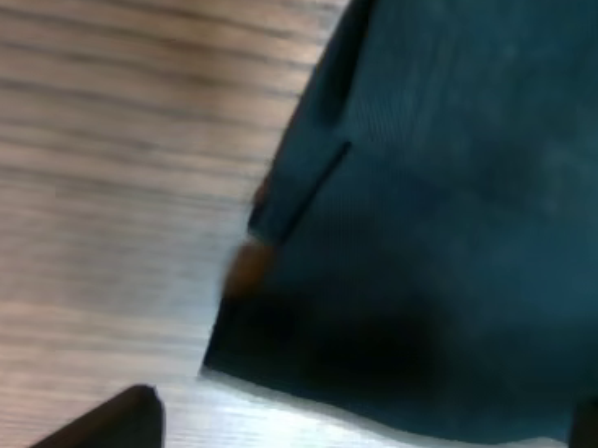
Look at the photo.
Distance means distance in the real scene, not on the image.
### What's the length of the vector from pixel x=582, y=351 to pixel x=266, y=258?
9.7 centimeters

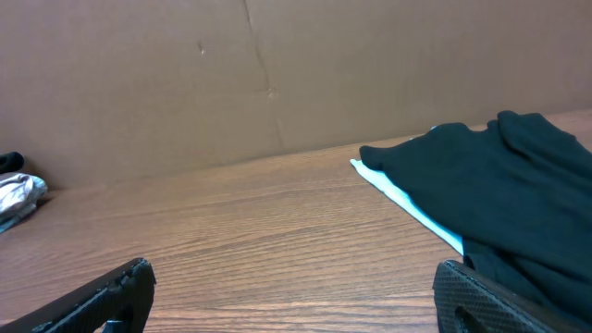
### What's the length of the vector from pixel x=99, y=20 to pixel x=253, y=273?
52.1 centimeters

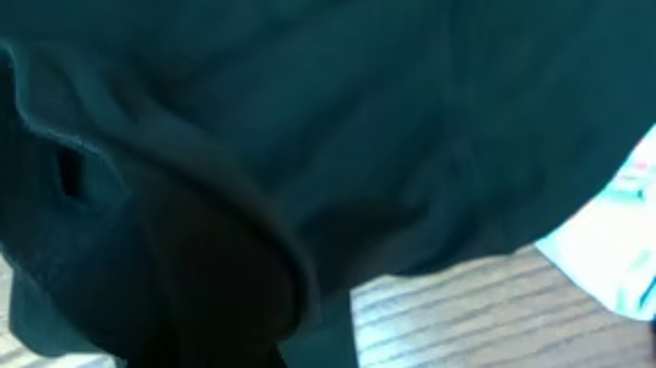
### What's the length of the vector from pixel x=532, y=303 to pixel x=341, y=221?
11.4 centimeters

